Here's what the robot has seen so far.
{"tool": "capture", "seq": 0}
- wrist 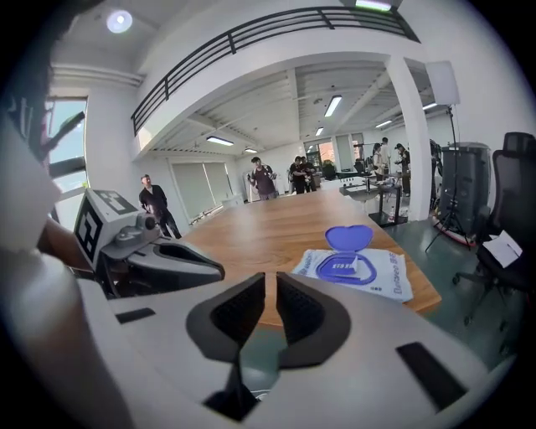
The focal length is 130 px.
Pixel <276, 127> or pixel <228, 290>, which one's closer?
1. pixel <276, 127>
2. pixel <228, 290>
2
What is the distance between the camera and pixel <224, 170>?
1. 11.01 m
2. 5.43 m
2
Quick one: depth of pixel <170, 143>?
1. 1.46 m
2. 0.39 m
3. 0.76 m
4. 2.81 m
4
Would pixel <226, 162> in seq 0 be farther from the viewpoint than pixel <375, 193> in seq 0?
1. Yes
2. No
1
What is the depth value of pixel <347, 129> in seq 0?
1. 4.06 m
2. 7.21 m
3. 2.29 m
1
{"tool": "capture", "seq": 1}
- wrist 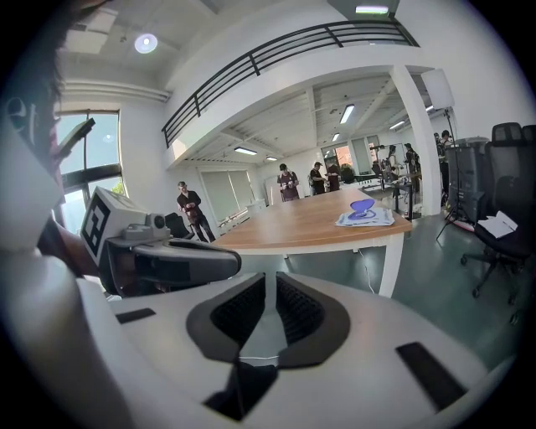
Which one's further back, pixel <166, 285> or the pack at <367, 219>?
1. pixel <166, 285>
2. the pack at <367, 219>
2
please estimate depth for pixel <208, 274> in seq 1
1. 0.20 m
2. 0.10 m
2
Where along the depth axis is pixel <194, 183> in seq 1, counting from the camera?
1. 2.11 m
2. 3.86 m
2
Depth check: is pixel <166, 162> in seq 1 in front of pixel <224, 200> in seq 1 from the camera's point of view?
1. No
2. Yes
2
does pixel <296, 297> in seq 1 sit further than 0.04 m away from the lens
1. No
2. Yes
2
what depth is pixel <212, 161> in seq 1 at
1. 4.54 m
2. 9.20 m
1
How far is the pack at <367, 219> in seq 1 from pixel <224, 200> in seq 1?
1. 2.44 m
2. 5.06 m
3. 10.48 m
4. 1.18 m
2
